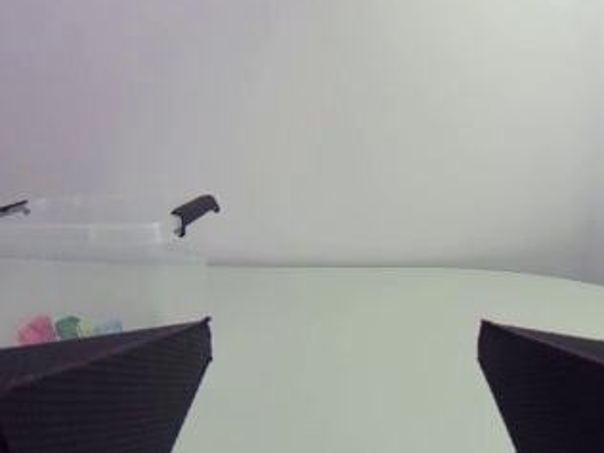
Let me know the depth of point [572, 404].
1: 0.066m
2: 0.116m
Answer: 1
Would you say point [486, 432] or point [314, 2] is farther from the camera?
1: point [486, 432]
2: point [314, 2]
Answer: 2
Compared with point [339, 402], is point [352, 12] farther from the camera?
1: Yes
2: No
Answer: 1
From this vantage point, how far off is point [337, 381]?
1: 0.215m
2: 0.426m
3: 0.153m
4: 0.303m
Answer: 2
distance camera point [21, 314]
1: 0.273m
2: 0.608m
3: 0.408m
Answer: 3
